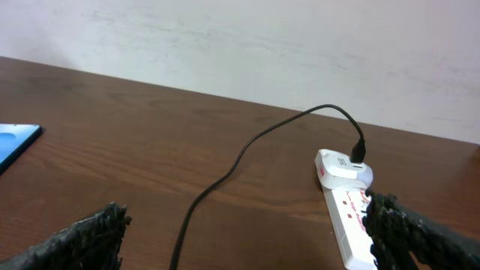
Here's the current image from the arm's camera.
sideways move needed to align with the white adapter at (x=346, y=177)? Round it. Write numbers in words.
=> Six inches to the right.
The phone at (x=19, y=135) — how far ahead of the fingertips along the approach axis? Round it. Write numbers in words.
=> Ten inches.
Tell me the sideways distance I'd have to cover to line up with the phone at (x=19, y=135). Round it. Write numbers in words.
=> Thirteen inches to the left.
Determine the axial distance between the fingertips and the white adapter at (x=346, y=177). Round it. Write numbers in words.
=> Eight inches.
